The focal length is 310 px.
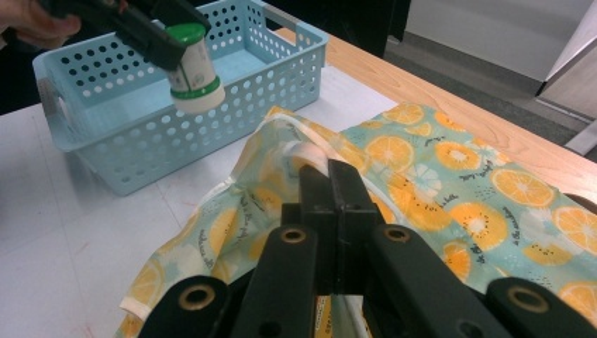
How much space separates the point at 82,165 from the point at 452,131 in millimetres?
425

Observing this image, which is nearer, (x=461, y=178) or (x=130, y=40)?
(x=130, y=40)

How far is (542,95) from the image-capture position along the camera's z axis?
4.574 ft

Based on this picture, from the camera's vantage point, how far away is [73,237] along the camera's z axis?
28.8 cm

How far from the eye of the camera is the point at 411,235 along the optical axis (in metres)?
0.072

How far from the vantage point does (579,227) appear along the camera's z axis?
9.89 inches

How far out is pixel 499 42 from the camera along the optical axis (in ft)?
4.619

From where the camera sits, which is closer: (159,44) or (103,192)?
(159,44)

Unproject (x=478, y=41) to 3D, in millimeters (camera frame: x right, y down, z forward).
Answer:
(877, -619, 1480)

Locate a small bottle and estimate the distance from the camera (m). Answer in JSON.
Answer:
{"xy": [192, 72], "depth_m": 0.212}

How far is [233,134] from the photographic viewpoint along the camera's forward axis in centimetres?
35.4

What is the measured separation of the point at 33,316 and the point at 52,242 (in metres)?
0.067

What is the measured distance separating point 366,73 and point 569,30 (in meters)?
1.258

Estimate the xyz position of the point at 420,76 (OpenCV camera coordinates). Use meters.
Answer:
(0.631, -0.474, 1.575)

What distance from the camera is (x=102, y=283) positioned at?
0.257m

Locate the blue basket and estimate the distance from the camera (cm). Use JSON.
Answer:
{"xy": [233, 106], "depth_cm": 32.6}

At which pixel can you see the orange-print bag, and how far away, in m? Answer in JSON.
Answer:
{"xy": [452, 185], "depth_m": 0.294}

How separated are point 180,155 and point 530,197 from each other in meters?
0.339

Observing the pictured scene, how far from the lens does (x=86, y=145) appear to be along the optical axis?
25.2cm

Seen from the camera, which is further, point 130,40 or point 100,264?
point 100,264
